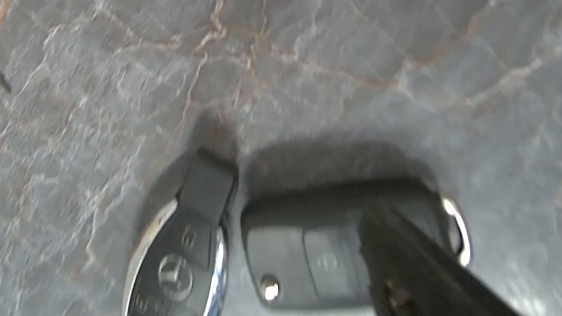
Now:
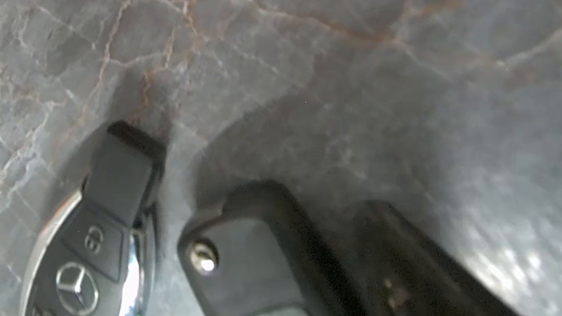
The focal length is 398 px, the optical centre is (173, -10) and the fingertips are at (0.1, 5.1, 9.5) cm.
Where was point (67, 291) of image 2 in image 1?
[167, 280]
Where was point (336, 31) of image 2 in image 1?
[358, 79]
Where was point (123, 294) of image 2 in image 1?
[212, 279]
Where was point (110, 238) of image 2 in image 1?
[201, 235]
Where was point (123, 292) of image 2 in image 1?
[211, 277]
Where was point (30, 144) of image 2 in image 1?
[125, 169]
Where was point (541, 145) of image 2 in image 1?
[499, 156]
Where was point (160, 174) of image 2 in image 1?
[236, 186]
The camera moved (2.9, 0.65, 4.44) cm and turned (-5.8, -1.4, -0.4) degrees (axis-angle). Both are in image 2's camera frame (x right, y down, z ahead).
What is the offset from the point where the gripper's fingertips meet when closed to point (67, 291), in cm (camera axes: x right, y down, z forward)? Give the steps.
Match in image 1: (167, 280)
Lens distortion: small
Without the rotation = (167, 280) rotated by (5.8, 1.4, 0.4) degrees = (175, 222)
Shift in x = 175 - 67 = 108 px
Pixels from centre = 175 - 173 = 2 px
Depth = (focal length * move right - pixels from centre * move ahead) / shift = (398 * 2.9 - 2 * 4.44) / 108 = (1154.2 - 8.88) / 108 = 1145.32 / 108 = 10.6 cm
Right of the camera: about -2.8 cm
Down from the camera: about 7.5 cm
From the fingertips = (right, down, depth) - fingertips = (-2.8, 7.5, 10.6) - (0.1, 5.1, 9.5) = (-2.9, 2.4, 1.1) cm
Would the fingertips close on that exact spot? no
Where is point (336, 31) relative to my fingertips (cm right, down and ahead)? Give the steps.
Match in image 1: (358, 79)
Lens distortion: small
Without the rotation = (358, 79) rotated by (5.8, 1.4, 0.4) degrees = (366, 40)
Shift in x = 366 - 336 = 30 px
Pixels from centre = 366 - 173 = 193 px
Depth = (focal length * move right - pixels from centre * move ahead) / shift = (398 * 2.9 - 193 * 4.44) / 30 = (1154.2 - 856.92) / 30 = 297.28 / 30 = 9.9 cm
Right of the camera = (x - centre x) * depth / focal length = (336 - 173) * 9.9 / 398 = 4.1 cm
Down from the camera = (y - centre y) * depth / focal length = (31 - (-10)) * 9.9 / 398 = 1.0 cm
From the fingertips = (right, down, depth) - fingertips = (4.1, 1.0, 9.9) - (0.1, 5.1, 9.5) = (4.0, -4.1, 0.4) cm
Would the fingertips close on that exact spot? no
